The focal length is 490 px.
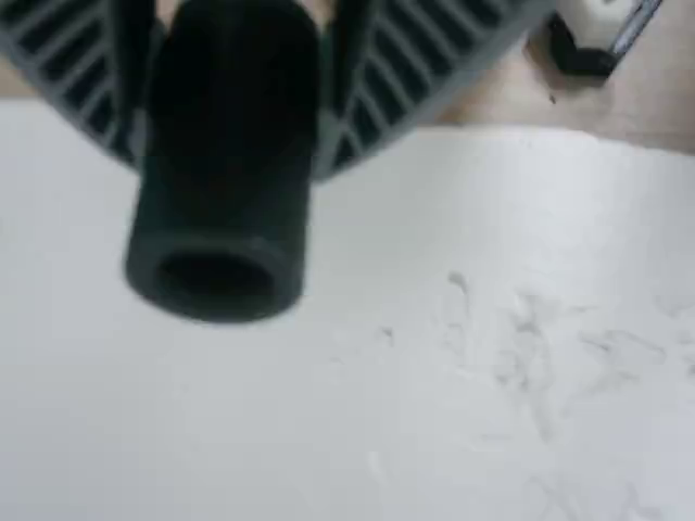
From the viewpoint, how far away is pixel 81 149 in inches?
8.90

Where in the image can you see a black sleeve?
(223, 217)

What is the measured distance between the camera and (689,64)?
0.217 meters

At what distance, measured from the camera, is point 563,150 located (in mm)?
226

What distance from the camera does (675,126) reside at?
0.735 feet

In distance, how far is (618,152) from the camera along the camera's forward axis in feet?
0.742
